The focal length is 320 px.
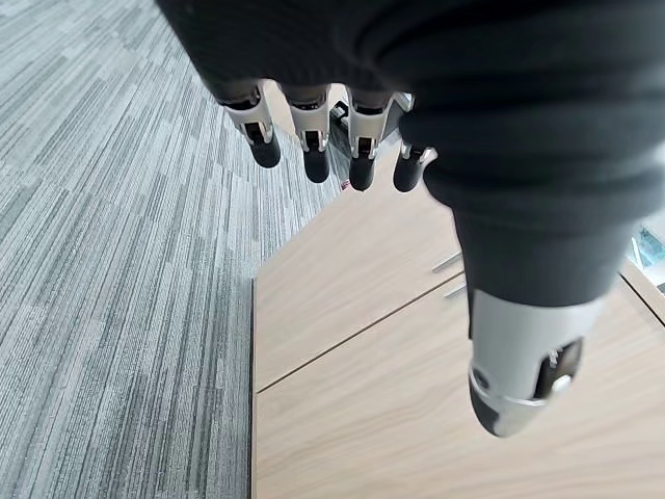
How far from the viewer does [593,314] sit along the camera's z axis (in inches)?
2.49

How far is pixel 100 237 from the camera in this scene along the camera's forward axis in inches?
31.56

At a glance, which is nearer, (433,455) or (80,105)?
(433,455)

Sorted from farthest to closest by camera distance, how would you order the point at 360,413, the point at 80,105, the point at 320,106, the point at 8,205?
the point at 80,105 > the point at 8,205 > the point at 360,413 > the point at 320,106

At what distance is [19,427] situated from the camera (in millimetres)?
523

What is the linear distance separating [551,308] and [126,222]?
3.369ft

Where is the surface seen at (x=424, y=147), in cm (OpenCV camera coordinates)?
(1.6, -2.3, 6.3)

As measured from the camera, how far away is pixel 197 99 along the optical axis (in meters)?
1.48

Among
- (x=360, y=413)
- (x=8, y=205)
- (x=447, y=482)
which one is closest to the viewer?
(x=447, y=482)

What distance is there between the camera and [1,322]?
0.58m

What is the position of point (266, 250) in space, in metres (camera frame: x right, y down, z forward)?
(-0.280, -0.069, 1.238)

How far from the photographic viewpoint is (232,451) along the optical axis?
74.8cm

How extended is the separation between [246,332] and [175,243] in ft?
1.09

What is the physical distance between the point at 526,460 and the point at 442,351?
6.63 inches

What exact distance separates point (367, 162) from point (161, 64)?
1.70 m

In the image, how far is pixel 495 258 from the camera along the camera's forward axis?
61 millimetres

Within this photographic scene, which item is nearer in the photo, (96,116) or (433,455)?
(433,455)

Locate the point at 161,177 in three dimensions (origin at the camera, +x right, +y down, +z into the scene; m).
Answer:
(-0.579, -0.295, 1.061)

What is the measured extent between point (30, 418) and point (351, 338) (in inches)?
22.27

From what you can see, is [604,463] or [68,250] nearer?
[604,463]

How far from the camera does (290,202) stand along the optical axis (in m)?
1.58

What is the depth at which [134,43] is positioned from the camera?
1361 mm

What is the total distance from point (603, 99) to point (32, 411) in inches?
31.29
